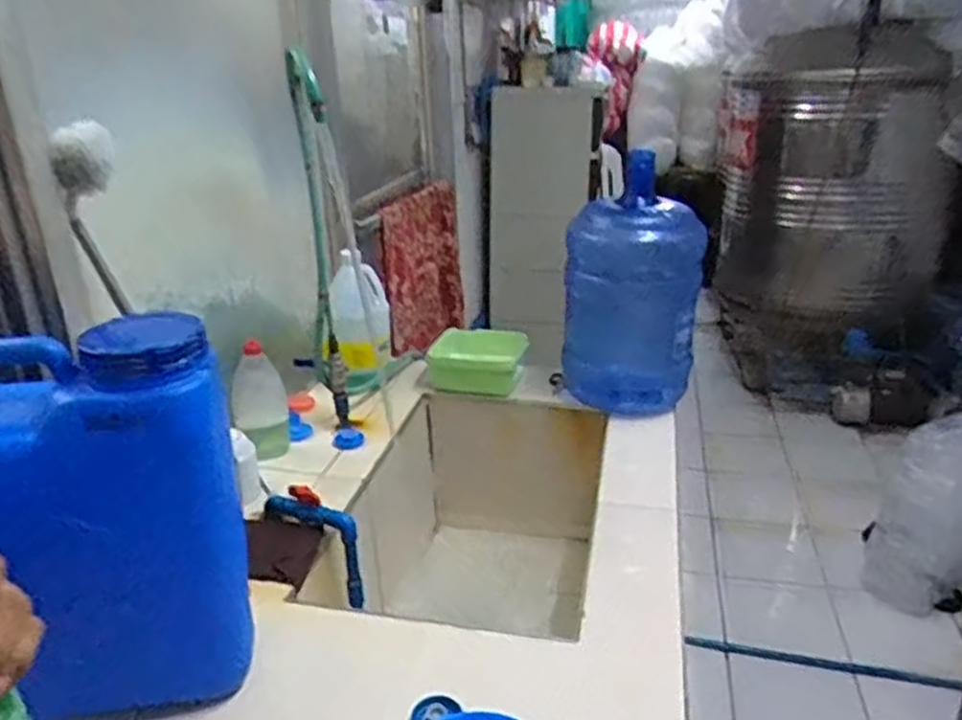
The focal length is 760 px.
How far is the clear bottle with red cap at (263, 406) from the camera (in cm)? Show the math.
Endpoints: (253, 337), (266, 459)
Physical size: about 21.6 cm
Apparent size = sqrt((266 - 253)^2 + (459 - 337)^2) = 123 px
Depth = focal length * physical size / apparent size = 760 * 21.6 / 123 = 133.5 cm
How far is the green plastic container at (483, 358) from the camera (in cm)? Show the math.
Endpoints: (426, 357), (521, 366)
Physical size: about 20.6 cm
Apparent size = sqrt((521 - 426)^2 + (366 - 357)^2) = 95 px
Depth = focal length * physical size / apparent size = 760 * 20.6 / 95 = 164.8 cm
